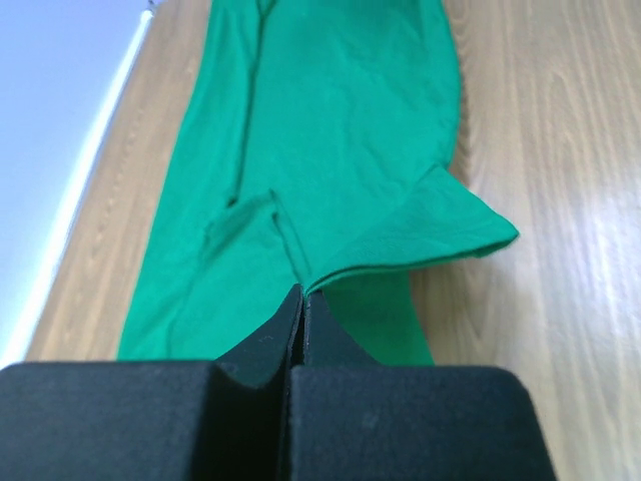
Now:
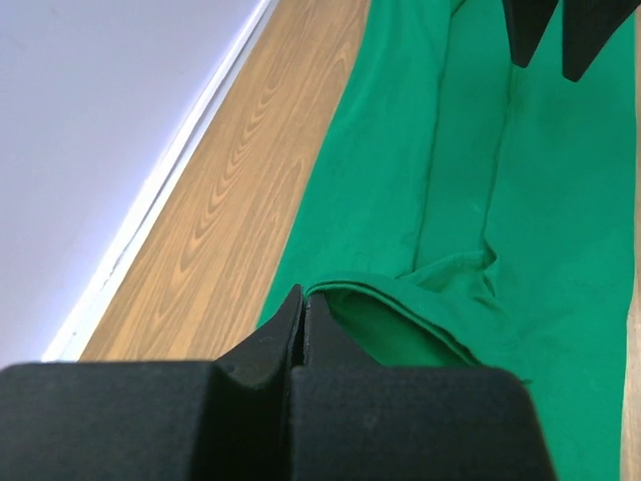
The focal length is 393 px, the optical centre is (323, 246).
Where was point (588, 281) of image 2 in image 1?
[339, 185]
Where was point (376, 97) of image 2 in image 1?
[209, 96]
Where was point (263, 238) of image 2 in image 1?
[144, 220]
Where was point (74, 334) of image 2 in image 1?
[24, 326]
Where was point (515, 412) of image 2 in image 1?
on the gripper
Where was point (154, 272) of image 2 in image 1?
[74, 265]
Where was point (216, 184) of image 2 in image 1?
[110, 191]
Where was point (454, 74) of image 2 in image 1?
[261, 64]
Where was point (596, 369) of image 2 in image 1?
[343, 241]
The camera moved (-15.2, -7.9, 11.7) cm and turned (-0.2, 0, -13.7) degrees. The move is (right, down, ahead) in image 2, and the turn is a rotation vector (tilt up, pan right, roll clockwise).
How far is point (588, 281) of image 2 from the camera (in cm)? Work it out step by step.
In image 1: (339, 185)
Lens distortion: small
With the camera's turn undone = (339, 185) rotated by (0.2, 0, 13.7) degrees = (353, 189)
Disparity in x = 353 - 588 = -235 px
Pixels from centre = 353 - 323 = 30 px
Depth = (focal length * move right - pixels from centre * move ahead) / disparity = (393 * (-15.2) - 30 * 11.7) / (-235) = (-5973.6 - 351) / (-235) = -6324.6 / (-235) = 26.9 cm
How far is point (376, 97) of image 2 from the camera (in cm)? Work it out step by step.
In image 1: (209, 96)
Lens distortion: small
With the camera's turn undone = (209, 96) rotated by (0.2, 0, 13.7) degrees = (248, 72)
Disparity in x = 248 - 376 = -128 px
Pixels from centre = 248 - 323 = -75 px
Depth = (focal length * move right - pixels from centre * move ahead) / disparity = (393 * (-15.2) - (-75) * 11.7) / (-128) = (-5973.6 - (-877.5)) / (-128) = -5096.1 / (-128) = 39.8 cm
